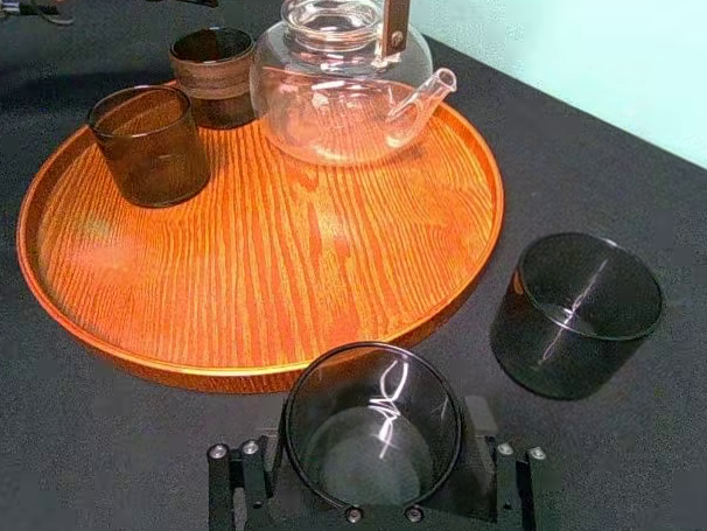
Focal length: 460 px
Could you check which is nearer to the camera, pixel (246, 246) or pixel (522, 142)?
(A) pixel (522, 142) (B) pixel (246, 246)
B
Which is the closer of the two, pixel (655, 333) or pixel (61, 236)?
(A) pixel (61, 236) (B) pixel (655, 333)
B
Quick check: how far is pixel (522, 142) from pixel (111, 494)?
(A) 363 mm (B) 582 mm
A
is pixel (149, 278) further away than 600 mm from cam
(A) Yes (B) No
B
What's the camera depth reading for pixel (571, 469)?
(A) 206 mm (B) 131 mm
A
